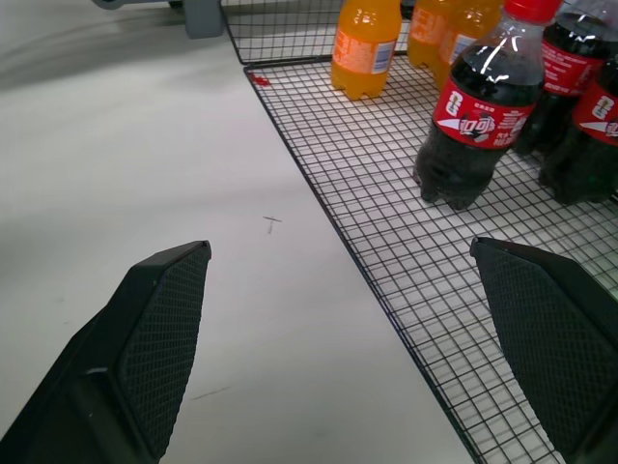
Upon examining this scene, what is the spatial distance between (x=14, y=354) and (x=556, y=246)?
0.37 meters

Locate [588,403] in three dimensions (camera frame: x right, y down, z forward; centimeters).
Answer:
(4.6, 2.8, 6.2)

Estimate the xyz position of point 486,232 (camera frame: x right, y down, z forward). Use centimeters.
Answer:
(14.4, 0.1, 30.1)

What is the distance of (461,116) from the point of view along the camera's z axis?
0.26 m

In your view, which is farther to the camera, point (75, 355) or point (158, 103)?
point (158, 103)

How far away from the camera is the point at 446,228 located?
0.30 metres

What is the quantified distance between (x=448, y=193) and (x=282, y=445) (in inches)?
8.66

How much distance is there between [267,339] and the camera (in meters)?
0.22

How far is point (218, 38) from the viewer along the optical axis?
0.47 meters

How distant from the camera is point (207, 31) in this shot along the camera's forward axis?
0.46m

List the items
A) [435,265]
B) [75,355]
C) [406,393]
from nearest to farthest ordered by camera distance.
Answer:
1. [75,355]
2. [406,393]
3. [435,265]

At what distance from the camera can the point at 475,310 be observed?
0.830 feet

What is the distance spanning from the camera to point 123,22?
0.47 meters

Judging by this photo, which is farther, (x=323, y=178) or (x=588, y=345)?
(x=323, y=178)

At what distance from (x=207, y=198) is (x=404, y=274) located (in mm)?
156

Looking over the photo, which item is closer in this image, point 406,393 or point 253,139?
point 406,393

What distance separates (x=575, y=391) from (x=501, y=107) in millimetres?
231

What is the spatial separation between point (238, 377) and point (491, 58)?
0.25 meters

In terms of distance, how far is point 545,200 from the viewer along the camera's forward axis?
0.33m

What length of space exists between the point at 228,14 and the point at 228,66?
13.0cm

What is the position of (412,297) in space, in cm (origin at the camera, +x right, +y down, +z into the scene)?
(7.2, 4.4, 25.5)

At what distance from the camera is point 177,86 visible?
390 millimetres

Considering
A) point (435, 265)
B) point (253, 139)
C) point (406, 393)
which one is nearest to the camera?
point (406, 393)
